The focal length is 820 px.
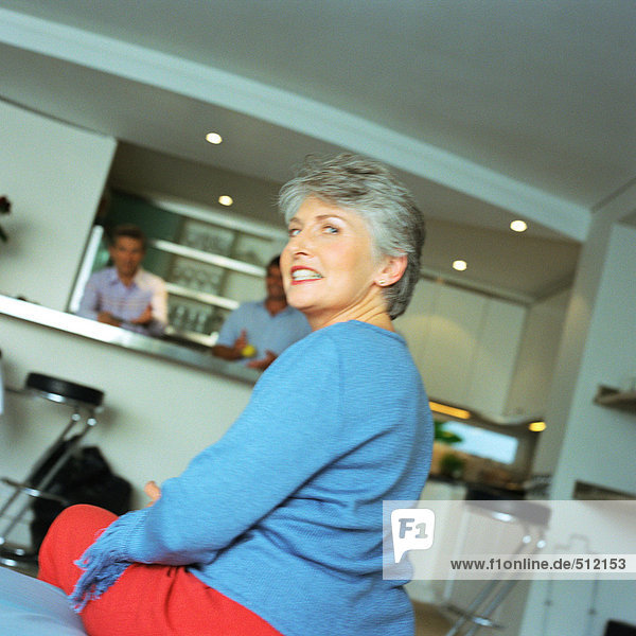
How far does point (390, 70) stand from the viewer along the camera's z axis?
154 inches

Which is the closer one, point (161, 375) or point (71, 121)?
point (161, 375)

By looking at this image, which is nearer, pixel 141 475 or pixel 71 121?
pixel 141 475

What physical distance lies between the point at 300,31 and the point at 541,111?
1212 mm

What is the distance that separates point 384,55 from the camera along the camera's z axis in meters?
3.79

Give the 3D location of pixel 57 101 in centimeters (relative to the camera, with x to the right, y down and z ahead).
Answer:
(-156, -130, 489)

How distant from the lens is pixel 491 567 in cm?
458

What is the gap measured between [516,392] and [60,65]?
4643 millimetres

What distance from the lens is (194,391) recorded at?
13.6 ft

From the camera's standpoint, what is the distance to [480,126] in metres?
4.25

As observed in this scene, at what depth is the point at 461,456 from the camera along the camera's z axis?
7.84 metres

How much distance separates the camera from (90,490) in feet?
12.5

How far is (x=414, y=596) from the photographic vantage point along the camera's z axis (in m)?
6.35

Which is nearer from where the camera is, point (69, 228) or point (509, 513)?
point (509, 513)

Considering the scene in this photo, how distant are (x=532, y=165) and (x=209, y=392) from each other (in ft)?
7.08

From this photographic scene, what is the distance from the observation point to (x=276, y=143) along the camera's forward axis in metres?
4.75

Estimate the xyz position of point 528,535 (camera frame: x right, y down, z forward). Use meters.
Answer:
(0.89, 0.92, 3.45)

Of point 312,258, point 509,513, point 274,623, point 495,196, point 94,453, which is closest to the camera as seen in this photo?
point 274,623

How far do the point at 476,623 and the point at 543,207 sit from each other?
7.94ft

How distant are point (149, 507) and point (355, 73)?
3.35m

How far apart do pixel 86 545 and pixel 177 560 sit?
207 mm

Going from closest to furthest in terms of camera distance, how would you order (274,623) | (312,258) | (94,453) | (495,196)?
1. (274,623)
2. (312,258)
3. (94,453)
4. (495,196)

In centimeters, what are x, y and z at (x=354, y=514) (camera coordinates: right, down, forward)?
(5, 25, 103)
